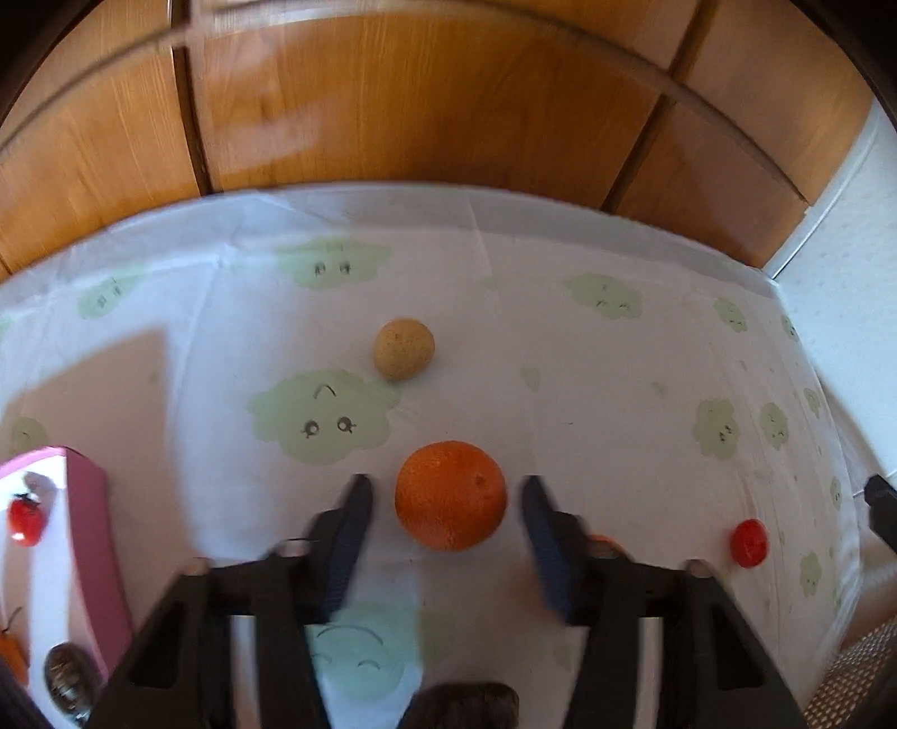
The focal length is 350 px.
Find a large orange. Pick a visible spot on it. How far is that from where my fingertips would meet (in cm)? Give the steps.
Where the fingertips would meet: pixel (445, 480), depth ≈ 13.1 cm
Large orange: pixel (449, 487), depth ≈ 10.4 cm
Ahead = object depth − fingertip depth = 10.4 − 13.1 = -2.7 cm
Right of the fingertips ≈ 0.1 cm
Down from the fingertips ≈ -0.5 cm
Distance = √(ahead² + right² + down²) = √((-2.7)² + 0.1² + (-0.5)²) = 2.7 cm
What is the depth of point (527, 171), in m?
0.253
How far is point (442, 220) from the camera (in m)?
0.215
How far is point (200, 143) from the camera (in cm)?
16.9
